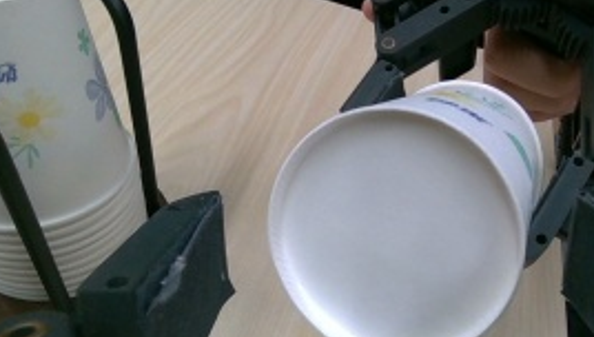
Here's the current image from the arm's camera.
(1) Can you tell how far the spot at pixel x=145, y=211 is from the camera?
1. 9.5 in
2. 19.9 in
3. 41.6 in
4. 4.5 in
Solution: 1. 9.5 in
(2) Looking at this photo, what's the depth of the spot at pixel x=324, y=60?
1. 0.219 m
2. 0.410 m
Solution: 2. 0.410 m
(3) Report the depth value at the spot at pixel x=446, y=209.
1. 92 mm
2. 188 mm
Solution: 1. 92 mm
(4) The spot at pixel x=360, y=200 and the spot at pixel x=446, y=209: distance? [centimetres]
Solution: 1.8 cm
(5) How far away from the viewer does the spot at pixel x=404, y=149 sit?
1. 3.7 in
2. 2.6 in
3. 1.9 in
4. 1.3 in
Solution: 1. 3.7 in
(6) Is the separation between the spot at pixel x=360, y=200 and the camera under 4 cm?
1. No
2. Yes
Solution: 1. No
